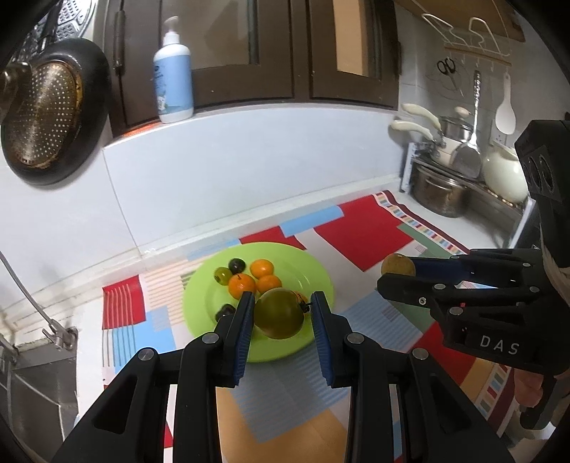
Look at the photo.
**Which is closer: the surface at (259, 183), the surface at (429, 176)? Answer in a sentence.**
That would be the surface at (259, 183).

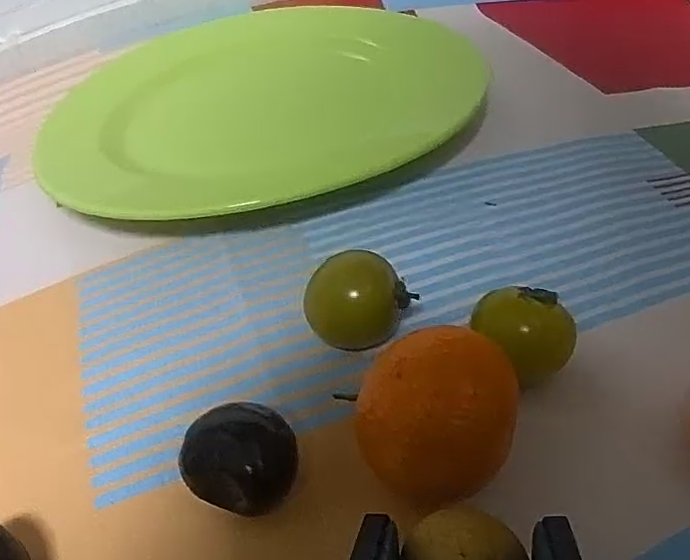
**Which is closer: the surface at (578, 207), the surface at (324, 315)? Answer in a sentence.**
That would be the surface at (324, 315).

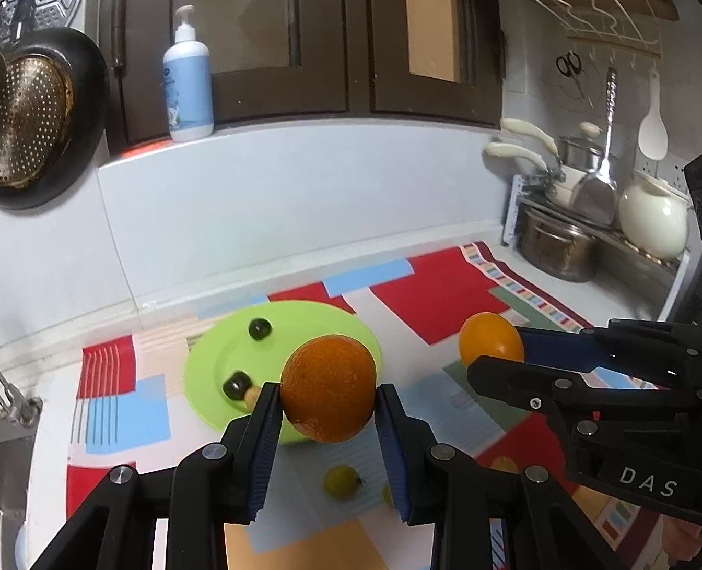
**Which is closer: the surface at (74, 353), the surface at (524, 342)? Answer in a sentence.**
That would be the surface at (524, 342).

